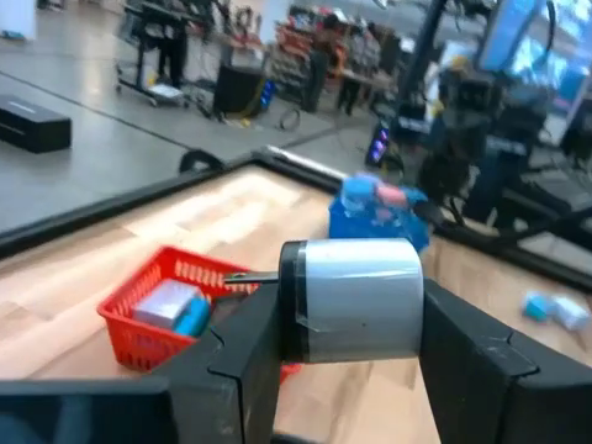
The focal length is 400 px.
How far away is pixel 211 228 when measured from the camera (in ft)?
1.815

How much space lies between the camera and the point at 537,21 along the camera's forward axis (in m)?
0.985

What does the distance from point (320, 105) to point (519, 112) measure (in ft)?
13.679

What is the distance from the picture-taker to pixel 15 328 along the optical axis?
32.5 cm

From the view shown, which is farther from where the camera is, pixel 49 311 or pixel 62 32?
pixel 62 32

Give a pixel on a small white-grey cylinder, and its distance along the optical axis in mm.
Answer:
[354,300], 88 mm

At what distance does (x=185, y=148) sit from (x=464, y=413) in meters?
3.439

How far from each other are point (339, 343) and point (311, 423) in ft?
0.842

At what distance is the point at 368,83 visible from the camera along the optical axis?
497.0 centimetres

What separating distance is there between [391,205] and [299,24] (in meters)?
4.919

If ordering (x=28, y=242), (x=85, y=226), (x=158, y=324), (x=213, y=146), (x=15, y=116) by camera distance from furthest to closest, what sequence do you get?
(x=213, y=146) → (x=15, y=116) → (x=85, y=226) → (x=28, y=242) → (x=158, y=324)

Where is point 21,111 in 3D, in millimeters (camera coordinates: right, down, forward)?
(-1743, -702, 2597)

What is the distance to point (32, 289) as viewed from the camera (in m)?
0.369

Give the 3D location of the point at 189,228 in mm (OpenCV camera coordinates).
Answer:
(-141, 9, 537)

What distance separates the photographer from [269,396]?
7.9cm

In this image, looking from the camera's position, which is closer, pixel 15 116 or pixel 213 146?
pixel 15 116

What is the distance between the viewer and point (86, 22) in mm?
5567

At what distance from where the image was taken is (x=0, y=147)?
251.0cm
